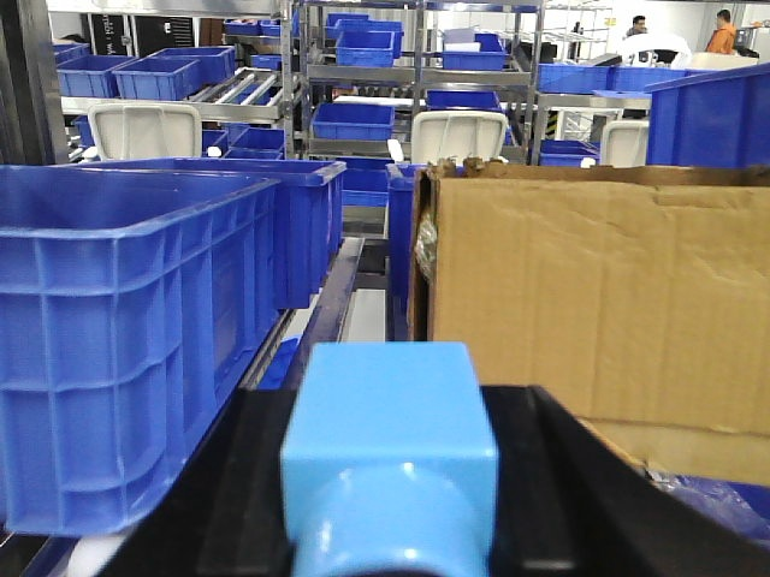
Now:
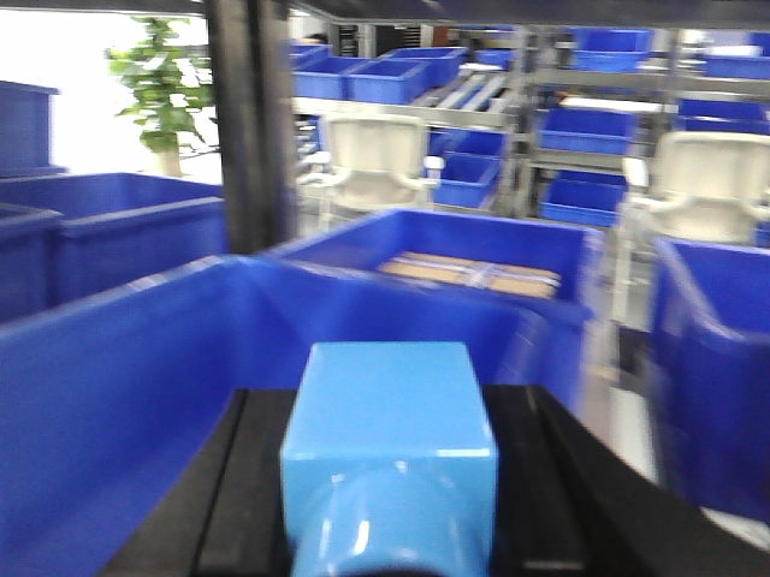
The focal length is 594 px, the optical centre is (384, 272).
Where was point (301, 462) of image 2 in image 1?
moved
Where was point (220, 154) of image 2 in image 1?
out of view
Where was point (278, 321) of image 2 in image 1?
[54, 220]
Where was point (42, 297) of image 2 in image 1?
out of view
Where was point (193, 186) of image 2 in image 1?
out of view
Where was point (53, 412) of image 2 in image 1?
out of view
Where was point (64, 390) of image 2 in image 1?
out of view
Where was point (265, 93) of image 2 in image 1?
[19, 39]
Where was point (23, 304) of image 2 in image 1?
out of view
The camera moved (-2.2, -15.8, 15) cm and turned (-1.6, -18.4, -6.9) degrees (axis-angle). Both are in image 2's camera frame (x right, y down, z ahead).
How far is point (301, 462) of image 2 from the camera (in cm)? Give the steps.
Match in image 1: it moved, so can't triangulate
Estimated depth: about 8.6 cm
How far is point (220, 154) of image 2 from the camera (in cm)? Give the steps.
Match in image 1: out of view, so can't triangulate
Estimated depth: about 81.4 cm
